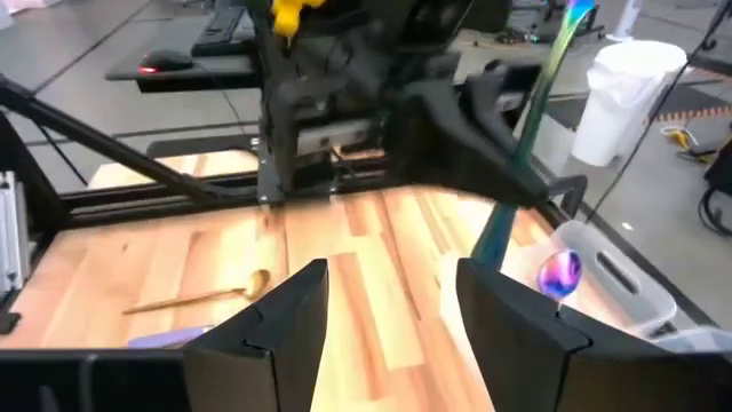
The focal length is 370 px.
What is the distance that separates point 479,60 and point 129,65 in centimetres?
322.1

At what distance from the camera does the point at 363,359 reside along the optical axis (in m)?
0.391

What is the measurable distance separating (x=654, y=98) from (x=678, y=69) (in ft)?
0.502

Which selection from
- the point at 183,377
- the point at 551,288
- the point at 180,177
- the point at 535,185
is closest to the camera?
the point at 183,377

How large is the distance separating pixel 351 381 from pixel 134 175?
533mm

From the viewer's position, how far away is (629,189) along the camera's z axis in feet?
6.510

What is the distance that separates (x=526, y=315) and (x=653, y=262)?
6.398ft

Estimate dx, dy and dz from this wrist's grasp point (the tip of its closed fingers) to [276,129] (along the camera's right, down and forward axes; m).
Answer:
(-0.051, -0.055, 0.062)

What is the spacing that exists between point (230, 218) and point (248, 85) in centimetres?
48.7

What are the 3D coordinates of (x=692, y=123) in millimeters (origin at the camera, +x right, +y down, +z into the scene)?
(2294, -598, 2564)

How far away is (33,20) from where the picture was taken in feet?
14.176

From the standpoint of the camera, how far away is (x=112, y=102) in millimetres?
2800

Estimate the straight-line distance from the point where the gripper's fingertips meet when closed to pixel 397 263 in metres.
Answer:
0.391

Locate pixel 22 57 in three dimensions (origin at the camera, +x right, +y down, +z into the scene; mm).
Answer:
(-3156, -1399, 3419)

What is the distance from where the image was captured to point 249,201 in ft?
1.919

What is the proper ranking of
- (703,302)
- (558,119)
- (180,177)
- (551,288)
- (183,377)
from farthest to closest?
1. (558,119)
2. (703,302)
3. (180,177)
4. (551,288)
5. (183,377)

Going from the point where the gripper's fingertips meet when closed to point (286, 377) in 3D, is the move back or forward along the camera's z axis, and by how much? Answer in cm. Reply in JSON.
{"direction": "back", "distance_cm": 4.5}

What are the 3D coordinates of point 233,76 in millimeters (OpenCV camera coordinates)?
(-315, -323, 903)

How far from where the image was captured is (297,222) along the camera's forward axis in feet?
1.832

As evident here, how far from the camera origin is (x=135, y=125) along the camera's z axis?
2.513m

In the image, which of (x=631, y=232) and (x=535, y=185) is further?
(x=631, y=232)

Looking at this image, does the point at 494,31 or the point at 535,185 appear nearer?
the point at 535,185

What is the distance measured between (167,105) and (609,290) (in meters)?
3.009

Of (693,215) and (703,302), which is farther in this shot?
(693,215)

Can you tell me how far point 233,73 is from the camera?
898 mm

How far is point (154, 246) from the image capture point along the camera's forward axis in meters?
0.521

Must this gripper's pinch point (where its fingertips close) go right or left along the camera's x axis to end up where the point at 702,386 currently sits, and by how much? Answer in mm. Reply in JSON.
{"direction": "right", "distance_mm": 25}
